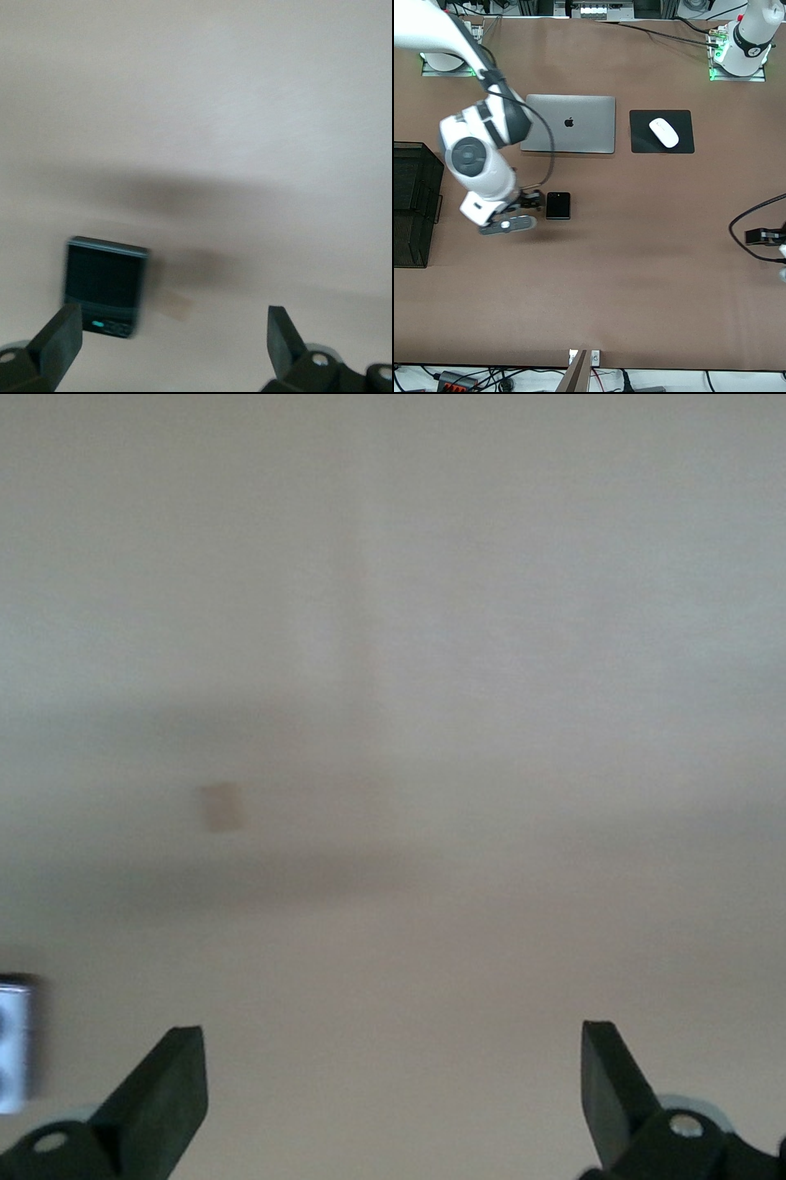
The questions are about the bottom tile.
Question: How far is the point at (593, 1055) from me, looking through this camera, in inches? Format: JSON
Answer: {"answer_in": 5.2}

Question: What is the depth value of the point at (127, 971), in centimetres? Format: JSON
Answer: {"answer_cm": 41.5}

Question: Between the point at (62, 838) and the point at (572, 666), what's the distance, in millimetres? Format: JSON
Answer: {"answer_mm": 326}

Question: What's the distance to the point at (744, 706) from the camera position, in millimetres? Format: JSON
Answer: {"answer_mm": 385}

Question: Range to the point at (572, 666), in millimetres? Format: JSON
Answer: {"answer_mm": 380}

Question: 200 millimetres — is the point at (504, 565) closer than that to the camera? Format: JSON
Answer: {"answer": false}

